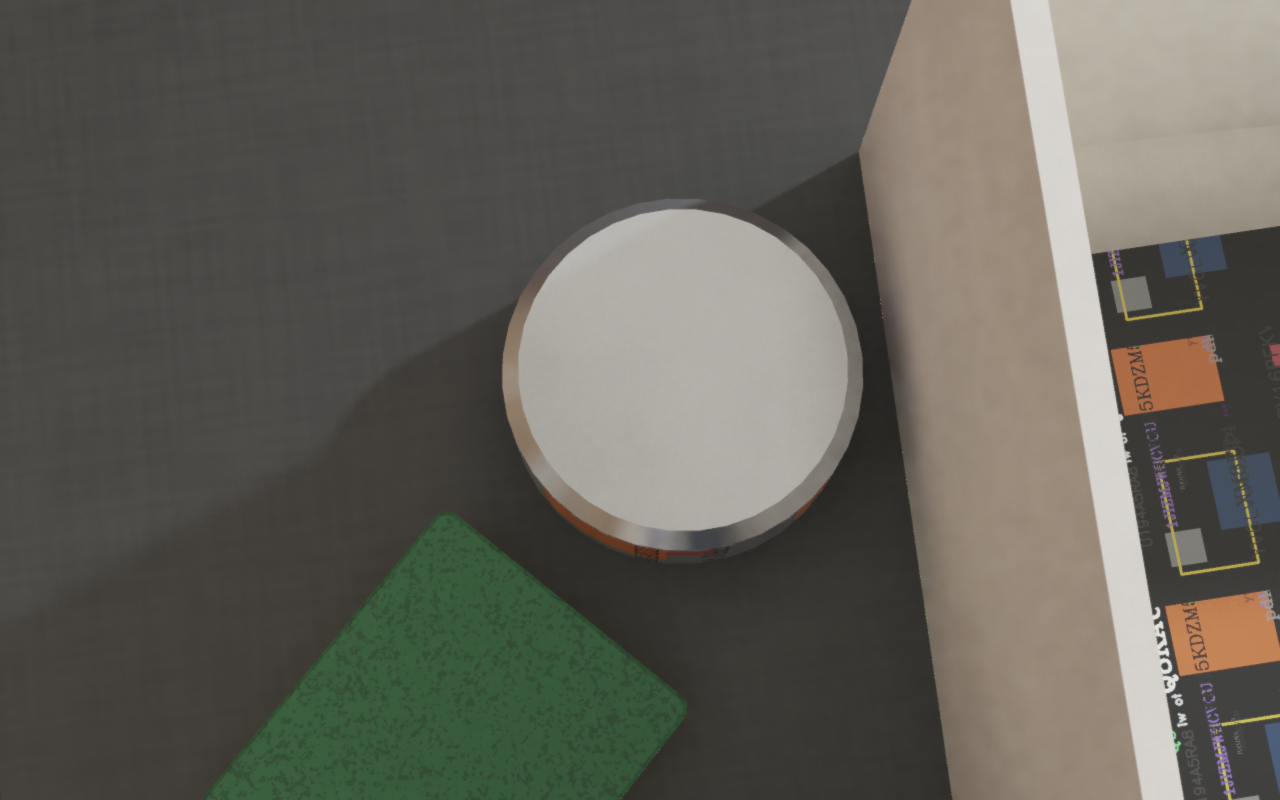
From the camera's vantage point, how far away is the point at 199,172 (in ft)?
1.537

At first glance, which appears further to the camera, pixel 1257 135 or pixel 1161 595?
pixel 1257 135

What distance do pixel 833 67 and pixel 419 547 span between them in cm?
16.8

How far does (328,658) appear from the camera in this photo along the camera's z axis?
414 mm

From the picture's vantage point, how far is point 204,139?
18.51 inches

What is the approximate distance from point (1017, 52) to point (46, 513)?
274 millimetres

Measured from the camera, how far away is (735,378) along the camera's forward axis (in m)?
0.421

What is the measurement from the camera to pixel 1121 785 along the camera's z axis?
281 millimetres

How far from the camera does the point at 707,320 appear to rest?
16.70 inches

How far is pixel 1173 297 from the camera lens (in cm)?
44.2

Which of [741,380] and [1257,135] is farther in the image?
[1257,135]

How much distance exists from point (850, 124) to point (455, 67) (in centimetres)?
10.4

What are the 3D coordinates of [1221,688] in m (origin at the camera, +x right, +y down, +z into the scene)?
(0.136, 0.067, 0.423)

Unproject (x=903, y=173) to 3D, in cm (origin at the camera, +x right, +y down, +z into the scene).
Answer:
(6.0, -5.1, 40.9)

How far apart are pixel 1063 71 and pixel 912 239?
0.172 feet

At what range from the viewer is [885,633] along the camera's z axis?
1.457 ft

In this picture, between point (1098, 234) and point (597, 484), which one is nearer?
point (597, 484)

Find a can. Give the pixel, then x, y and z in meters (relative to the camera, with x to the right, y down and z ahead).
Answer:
(682, 380), at (0.010, -0.005, 0.421)
